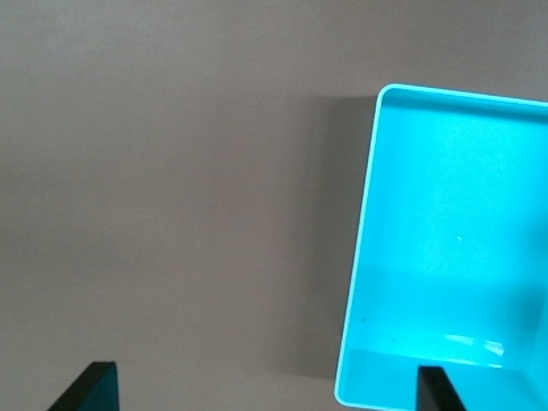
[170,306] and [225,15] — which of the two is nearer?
[225,15]

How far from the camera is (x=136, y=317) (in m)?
0.603

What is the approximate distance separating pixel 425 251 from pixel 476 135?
0.134 metres

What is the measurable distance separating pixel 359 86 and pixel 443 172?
0.126 meters

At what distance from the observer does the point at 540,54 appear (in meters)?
0.490

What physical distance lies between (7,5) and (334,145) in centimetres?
37.8

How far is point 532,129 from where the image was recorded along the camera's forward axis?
1.650ft

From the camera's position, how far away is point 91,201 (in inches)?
22.87

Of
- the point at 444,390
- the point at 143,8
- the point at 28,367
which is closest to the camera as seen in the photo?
the point at 444,390

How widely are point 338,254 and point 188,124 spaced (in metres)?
0.214

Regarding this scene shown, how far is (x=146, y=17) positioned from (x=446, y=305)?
44.5cm

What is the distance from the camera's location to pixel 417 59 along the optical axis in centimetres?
50.6

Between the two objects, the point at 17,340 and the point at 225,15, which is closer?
the point at 225,15

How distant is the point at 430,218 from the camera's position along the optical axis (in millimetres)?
534

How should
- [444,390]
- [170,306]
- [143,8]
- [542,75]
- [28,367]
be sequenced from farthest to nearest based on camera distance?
[28,367] → [170,306] → [143,8] → [542,75] → [444,390]

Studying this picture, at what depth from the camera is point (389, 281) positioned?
21.81 inches

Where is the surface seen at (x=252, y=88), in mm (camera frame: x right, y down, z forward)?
(-21, -123, 533)

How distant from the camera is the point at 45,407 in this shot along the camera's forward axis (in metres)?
0.642

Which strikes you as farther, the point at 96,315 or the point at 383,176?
the point at 96,315

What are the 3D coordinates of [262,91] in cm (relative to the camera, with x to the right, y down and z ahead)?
(-1.2, -12.0, 53.2)

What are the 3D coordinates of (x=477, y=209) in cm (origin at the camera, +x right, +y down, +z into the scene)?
(21.6, 0.4, 52.5)

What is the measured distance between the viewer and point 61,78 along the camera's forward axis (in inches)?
21.91

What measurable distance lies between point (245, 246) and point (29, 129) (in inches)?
10.64
